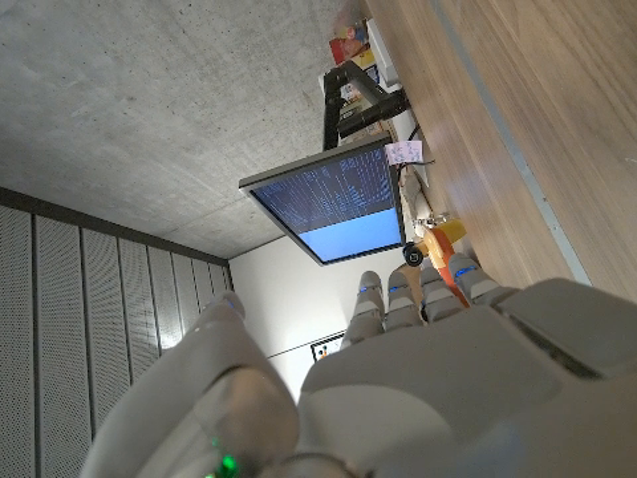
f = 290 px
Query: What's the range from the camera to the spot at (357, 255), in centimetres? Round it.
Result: 111 centimetres.
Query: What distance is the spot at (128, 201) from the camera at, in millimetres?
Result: 1621 millimetres.
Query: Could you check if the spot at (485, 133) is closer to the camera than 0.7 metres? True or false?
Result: True.
